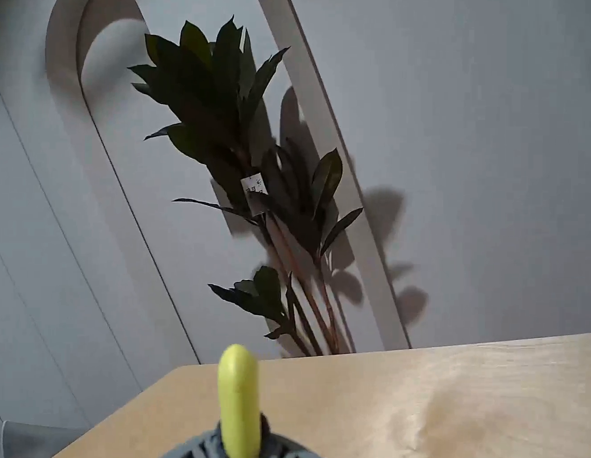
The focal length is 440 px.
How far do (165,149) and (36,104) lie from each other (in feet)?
2.654

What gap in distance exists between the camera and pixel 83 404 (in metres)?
2.179

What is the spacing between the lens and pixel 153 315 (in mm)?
2290

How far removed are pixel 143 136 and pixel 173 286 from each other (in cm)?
79.3

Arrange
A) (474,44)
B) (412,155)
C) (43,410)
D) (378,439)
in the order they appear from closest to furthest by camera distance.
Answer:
1. (378,439)
2. (474,44)
3. (412,155)
4. (43,410)

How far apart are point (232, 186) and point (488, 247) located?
864 mm

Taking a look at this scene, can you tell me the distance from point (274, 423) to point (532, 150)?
125.6 cm

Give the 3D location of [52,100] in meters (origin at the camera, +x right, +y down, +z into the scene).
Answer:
(-1.214, -0.686, 2.132)

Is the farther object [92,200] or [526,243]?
[92,200]

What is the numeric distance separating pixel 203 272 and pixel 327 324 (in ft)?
2.650

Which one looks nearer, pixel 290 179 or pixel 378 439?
pixel 378 439

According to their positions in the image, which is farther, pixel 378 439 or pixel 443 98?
pixel 443 98

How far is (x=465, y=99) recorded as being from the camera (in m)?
1.402

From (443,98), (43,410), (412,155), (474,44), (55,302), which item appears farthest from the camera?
(55,302)

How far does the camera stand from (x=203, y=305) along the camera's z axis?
7.353ft

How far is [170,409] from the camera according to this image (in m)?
0.523

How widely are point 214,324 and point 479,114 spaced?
1.545m

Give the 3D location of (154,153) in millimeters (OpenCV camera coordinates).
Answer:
(-677, -382, 2130)

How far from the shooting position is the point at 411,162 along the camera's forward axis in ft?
5.058

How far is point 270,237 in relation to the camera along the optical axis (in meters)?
1.580

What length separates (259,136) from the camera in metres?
1.554

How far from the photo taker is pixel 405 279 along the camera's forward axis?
1653 millimetres

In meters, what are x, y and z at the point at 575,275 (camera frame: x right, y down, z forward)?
(0.873, 0.127, 1.338)
